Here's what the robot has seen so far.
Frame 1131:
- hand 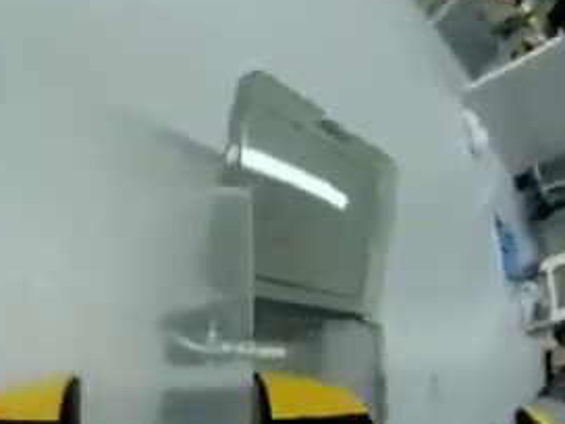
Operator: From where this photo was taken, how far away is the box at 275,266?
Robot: 25.5cm
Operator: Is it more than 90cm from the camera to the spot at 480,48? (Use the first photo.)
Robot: Yep
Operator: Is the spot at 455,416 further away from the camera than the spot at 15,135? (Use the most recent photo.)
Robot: Yep
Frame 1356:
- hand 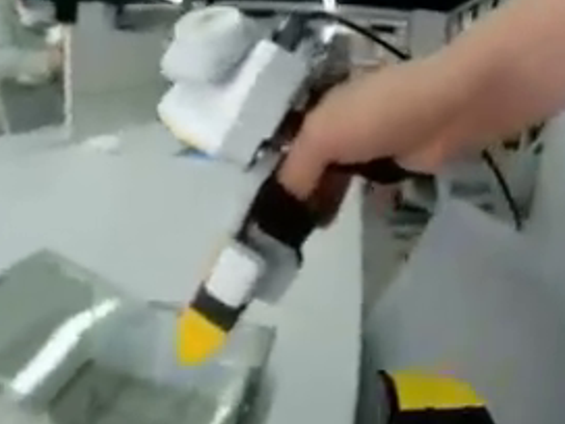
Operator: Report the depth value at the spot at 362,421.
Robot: 34.0cm
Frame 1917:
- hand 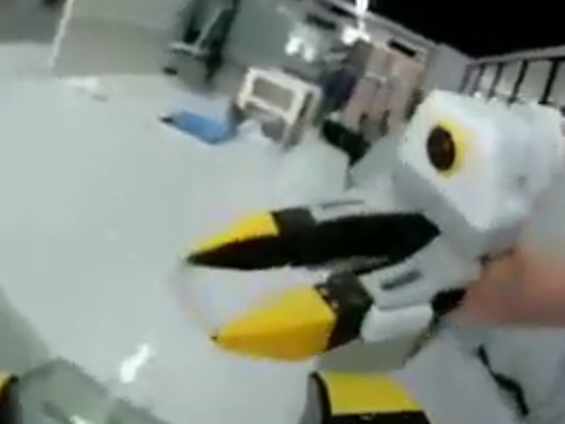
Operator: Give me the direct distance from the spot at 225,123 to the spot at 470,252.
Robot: 106.5cm
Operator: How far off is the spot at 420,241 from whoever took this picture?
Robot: 23.3cm
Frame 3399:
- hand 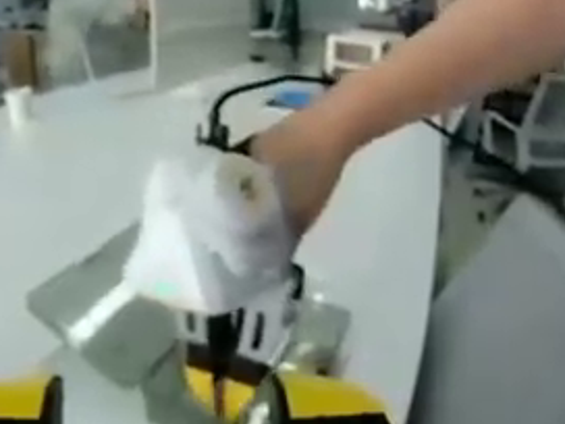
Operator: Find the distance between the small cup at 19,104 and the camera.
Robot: 92.4cm
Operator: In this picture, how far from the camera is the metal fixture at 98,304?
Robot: 33.9cm
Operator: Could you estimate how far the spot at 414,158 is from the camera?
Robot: 93.3cm
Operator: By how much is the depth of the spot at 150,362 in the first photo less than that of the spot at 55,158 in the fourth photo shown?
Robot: 55.0cm
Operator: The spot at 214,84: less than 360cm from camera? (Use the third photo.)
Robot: Yep
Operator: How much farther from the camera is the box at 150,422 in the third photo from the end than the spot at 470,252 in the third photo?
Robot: 7.8cm
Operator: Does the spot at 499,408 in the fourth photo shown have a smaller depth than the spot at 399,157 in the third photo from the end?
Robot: Nope
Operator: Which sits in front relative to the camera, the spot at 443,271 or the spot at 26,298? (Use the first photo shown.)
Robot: The spot at 26,298
